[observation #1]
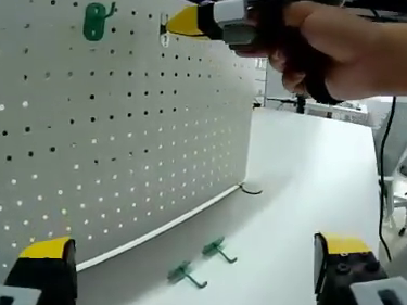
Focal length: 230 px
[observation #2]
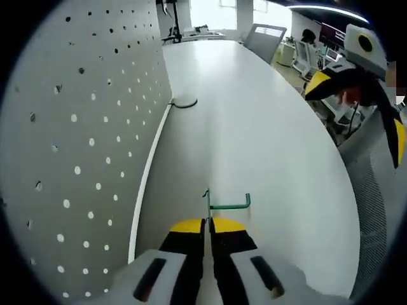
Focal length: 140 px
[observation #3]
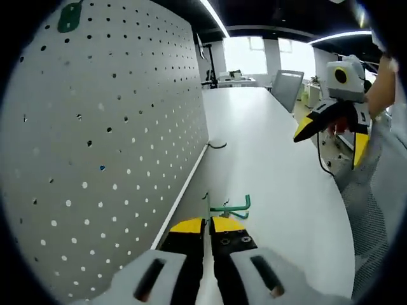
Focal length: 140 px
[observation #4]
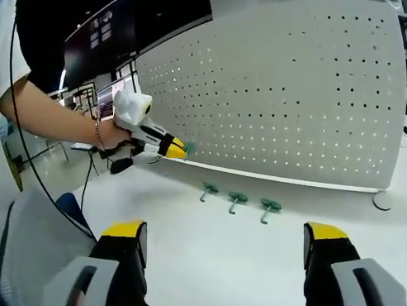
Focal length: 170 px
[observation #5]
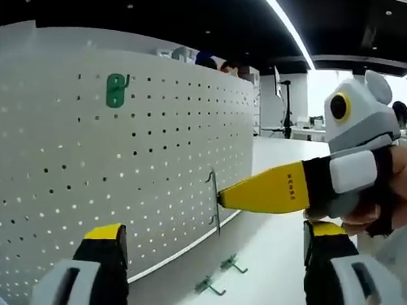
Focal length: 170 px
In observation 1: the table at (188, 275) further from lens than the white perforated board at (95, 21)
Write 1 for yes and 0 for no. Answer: 1
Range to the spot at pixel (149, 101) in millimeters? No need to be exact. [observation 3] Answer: Along the camera's viewing axis, the spot at pixel (149, 101) is 160 millimeters out.
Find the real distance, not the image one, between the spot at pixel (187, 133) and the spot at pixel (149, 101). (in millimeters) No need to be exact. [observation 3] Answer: In the real scene, the spot at pixel (187, 133) and the spot at pixel (149, 101) are separated by 127 millimeters, point to point.
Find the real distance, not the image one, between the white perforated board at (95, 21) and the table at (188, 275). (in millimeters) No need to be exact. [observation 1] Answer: The vector from the white perforated board at (95, 21) to the table at (188, 275) has a length of 335 millimeters.
